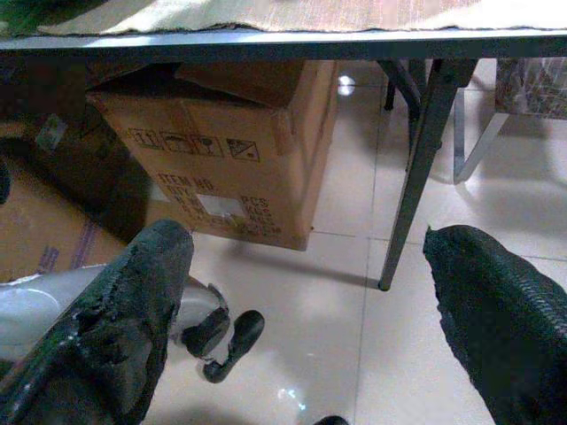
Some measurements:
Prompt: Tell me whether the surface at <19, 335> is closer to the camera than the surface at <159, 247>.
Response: Nope.

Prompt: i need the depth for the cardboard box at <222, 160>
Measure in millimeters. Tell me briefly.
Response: Approximately 631 mm.

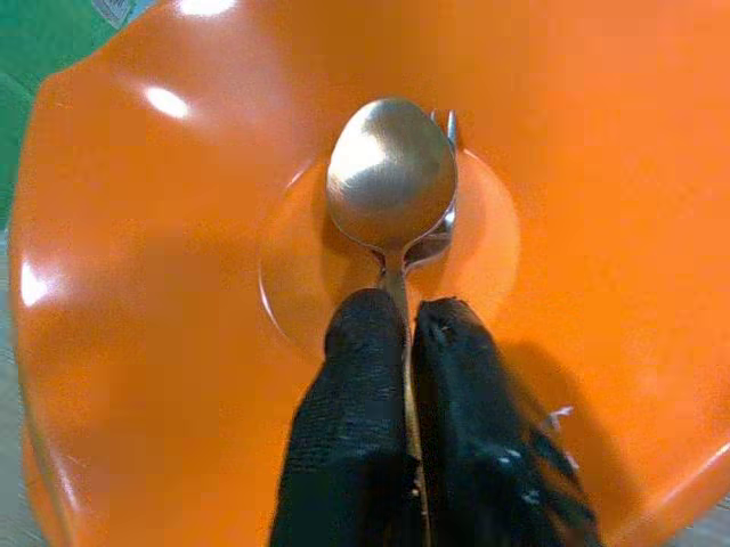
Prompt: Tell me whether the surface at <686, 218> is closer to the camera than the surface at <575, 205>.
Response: Yep.

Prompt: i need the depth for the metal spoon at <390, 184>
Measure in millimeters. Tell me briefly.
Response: Approximately 140 mm.

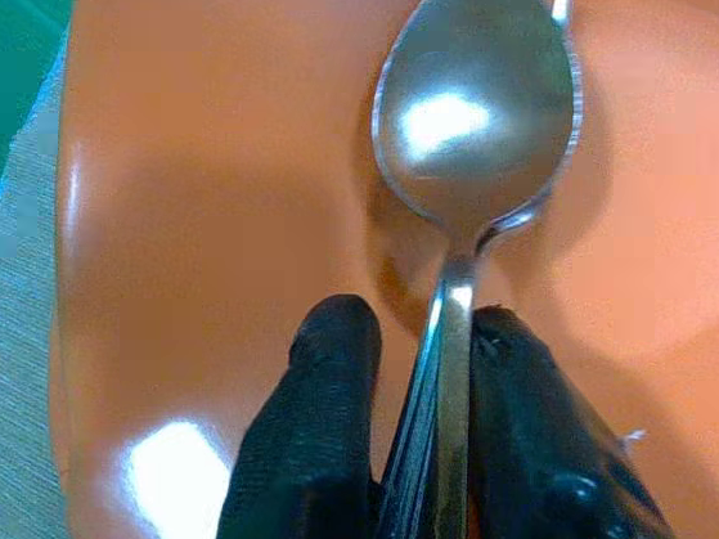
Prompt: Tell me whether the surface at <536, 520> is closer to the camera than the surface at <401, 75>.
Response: Yep.

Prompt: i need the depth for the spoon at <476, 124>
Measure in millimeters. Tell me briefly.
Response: Approximately 110 mm.

